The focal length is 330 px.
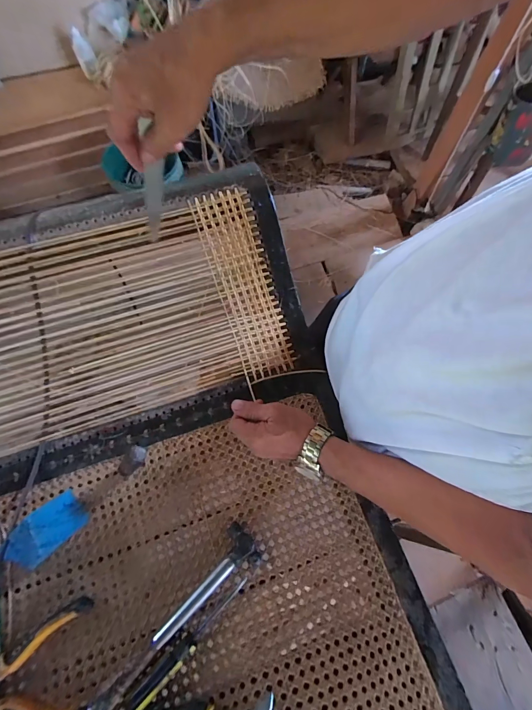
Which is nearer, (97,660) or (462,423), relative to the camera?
(462,423)

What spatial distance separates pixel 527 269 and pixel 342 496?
14.20 inches

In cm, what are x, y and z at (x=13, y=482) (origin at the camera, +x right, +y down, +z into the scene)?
(-36.0, 18.4, 48.7)

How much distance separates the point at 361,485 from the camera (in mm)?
367

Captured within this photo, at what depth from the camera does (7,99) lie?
1.430 meters

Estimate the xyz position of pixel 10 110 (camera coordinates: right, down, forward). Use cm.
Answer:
(-102.7, -98.8, 141.2)

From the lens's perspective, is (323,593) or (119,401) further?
(119,401)

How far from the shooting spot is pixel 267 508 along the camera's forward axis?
1.479 ft

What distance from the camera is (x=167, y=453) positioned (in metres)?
0.490

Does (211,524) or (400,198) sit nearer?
(211,524)

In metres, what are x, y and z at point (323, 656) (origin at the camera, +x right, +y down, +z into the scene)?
(0.071, 0.362, 0.381)

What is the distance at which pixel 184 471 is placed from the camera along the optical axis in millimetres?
477

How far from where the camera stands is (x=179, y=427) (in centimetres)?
50.9

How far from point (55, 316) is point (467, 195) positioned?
60.95 inches

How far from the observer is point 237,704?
1.190 ft

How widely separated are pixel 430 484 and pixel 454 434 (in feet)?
0.299

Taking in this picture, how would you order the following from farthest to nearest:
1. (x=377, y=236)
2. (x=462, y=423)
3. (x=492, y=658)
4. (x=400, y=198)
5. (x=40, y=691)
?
(x=400, y=198) > (x=377, y=236) > (x=492, y=658) > (x=40, y=691) > (x=462, y=423)

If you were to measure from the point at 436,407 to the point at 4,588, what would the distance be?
0.551 metres

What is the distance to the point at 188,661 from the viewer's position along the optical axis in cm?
38.7

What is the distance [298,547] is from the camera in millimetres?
430

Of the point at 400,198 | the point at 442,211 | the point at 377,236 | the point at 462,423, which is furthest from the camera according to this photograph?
the point at 400,198

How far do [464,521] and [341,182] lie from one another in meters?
1.775

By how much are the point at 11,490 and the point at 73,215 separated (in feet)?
1.336
